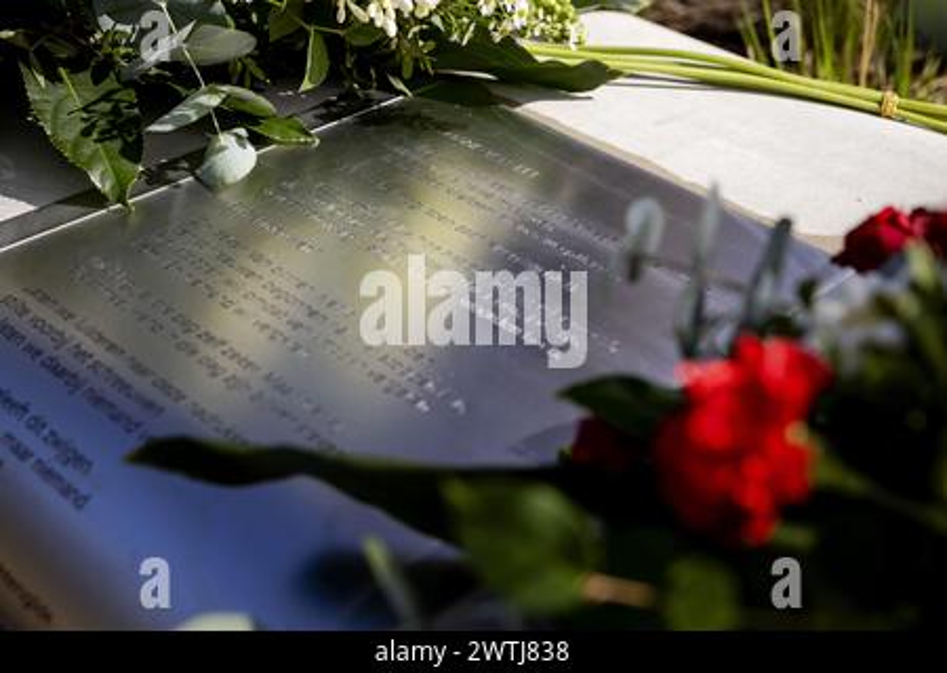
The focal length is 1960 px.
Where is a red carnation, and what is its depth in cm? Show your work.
Location: (741, 440)
Endpoints: (706, 533), (779, 339)
Size in the image = √((779 - 706)² + (533 - 339)²) = 207 px
Actual size ≈ 7.0 cm
Distance from the camera = focal length × actual size / size in the image = 1960 × 7.0 / 207 = 66.3 cm
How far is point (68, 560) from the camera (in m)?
0.907
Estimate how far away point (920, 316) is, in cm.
68.2
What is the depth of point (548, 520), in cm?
64.7
